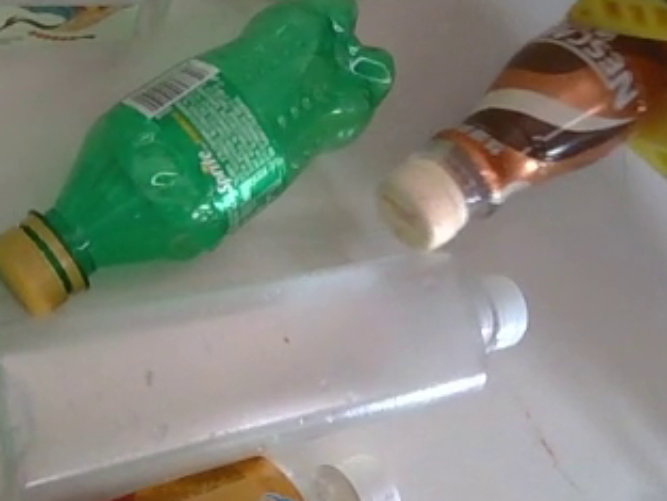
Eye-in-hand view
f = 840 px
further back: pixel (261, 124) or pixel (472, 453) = pixel (472, 453)
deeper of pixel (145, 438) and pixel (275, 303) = pixel (275, 303)
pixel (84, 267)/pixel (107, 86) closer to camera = pixel (84, 267)
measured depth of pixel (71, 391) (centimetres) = 26.0
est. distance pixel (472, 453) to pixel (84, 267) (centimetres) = 18.7
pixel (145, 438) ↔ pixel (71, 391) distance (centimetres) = 2.8
